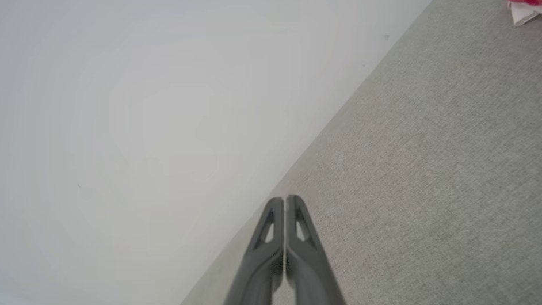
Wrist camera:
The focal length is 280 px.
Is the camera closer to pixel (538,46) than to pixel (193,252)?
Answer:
Yes.
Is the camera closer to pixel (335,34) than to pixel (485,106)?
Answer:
No.
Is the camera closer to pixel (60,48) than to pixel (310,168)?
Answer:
No.
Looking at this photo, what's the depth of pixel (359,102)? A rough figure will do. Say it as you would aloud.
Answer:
Thirty-five centimetres.
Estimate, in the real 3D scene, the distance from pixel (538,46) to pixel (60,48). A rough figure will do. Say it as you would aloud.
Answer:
Sixty-six centimetres.
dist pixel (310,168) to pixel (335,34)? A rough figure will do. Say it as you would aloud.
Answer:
Thirty-two centimetres.
